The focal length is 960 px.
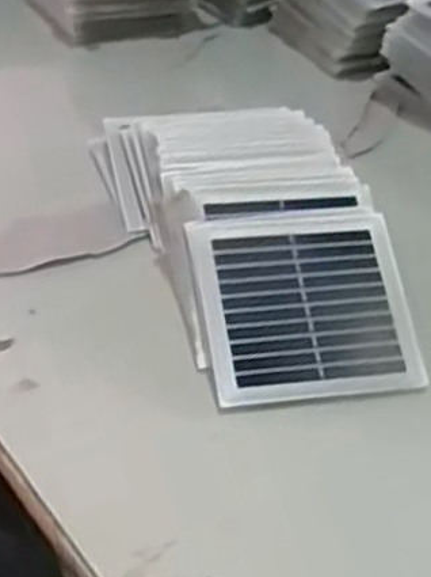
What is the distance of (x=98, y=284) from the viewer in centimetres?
48.9

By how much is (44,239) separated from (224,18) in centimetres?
32.5

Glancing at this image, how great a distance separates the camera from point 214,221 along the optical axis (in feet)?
1.538

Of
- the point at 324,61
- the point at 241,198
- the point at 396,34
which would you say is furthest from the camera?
the point at 324,61

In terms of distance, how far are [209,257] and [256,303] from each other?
0.033 meters

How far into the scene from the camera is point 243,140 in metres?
0.534

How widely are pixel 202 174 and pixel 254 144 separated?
0.136 feet

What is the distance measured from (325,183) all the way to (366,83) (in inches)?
7.99

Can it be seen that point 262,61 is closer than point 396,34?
No

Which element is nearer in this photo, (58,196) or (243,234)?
(243,234)

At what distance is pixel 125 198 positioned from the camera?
533 millimetres

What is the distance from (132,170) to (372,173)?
0.155 m

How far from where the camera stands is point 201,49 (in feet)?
2.388

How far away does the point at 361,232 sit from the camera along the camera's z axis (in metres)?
0.468

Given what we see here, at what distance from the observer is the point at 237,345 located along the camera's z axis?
0.429 metres

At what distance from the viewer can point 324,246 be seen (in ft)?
1.522

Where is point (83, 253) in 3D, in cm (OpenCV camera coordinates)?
(-6.8, -1.8, 50.2)

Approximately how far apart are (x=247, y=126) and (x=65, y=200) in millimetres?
109

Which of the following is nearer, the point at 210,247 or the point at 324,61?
the point at 210,247

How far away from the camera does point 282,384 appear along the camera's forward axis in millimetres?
420

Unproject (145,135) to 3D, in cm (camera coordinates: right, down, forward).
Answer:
(-3.8, -8.4, 54.5)

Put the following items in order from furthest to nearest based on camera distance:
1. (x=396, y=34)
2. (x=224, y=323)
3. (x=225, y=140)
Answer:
(x=396, y=34)
(x=225, y=140)
(x=224, y=323)

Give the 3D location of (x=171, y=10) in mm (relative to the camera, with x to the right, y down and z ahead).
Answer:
(-31, -199, 718)
